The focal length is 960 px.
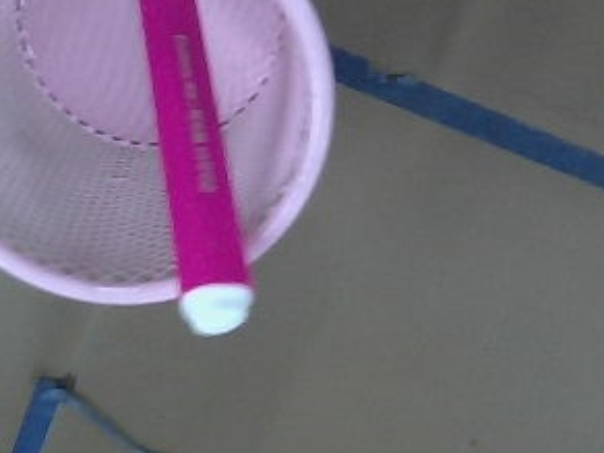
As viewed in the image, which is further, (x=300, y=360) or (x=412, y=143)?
(x=300, y=360)

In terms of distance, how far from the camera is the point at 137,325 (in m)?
0.33

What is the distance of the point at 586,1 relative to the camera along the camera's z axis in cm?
29.6

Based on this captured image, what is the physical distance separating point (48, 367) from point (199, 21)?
0.15 m

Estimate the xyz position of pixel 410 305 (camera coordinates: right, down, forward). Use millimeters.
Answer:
(37, 27, 333)

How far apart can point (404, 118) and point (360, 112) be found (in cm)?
1.4

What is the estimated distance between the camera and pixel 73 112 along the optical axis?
0.29m

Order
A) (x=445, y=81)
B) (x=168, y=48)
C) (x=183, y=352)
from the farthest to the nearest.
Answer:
(x=183, y=352), (x=445, y=81), (x=168, y=48)

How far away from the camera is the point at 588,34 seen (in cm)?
30.0

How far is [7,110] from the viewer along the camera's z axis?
248 millimetres

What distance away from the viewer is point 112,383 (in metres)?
0.34

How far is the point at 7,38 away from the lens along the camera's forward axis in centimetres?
25.7

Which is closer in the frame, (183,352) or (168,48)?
(168,48)

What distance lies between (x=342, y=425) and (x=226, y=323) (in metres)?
0.17

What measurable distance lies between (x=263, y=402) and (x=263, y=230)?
0.475 ft

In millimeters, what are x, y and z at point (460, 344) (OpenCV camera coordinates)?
(55, 42, 340)

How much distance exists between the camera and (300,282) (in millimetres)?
326

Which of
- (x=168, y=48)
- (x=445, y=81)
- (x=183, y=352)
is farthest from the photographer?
(x=183, y=352)

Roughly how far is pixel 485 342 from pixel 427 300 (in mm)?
27

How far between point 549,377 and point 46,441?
184 mm

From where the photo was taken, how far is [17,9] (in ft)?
0.87

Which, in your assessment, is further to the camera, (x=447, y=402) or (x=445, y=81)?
(x=447, y=402)

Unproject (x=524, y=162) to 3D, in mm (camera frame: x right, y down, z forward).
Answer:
(71, -20, 315)
